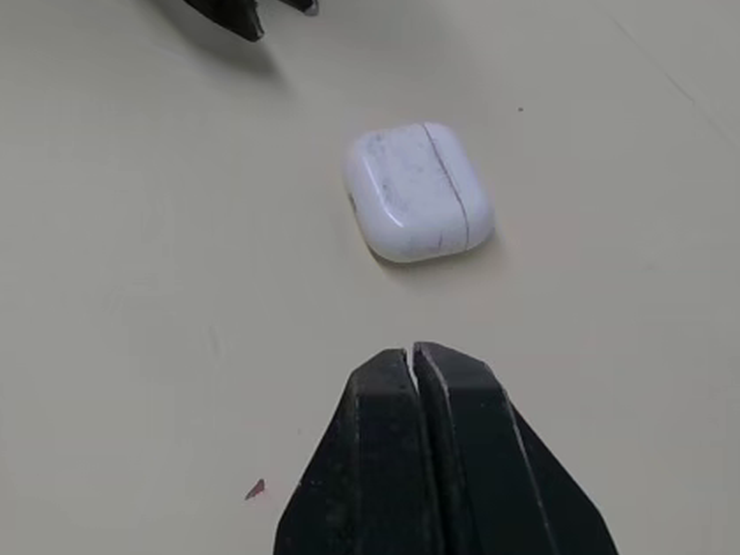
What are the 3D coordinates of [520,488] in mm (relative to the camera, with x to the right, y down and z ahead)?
(14, 20, 64)

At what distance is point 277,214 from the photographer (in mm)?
231

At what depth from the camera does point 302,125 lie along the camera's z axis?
253 mm

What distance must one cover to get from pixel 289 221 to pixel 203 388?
6.6 centimetres

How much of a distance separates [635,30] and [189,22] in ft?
0.65

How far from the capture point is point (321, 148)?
0.815 feet

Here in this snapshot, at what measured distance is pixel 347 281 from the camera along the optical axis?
22.0 centimetres

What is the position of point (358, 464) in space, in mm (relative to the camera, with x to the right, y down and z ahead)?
(-1, 18, 67)

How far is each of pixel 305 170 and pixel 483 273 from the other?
0.237 ft

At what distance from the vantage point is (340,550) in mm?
60

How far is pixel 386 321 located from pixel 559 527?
0.15 m

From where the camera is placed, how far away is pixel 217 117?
0.25 m

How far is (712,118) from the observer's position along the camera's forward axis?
0.29m

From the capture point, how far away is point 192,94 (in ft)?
0.83

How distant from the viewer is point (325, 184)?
24.1 cm

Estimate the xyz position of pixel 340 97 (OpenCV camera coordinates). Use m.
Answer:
(-0.011, -0.068, 0.263)
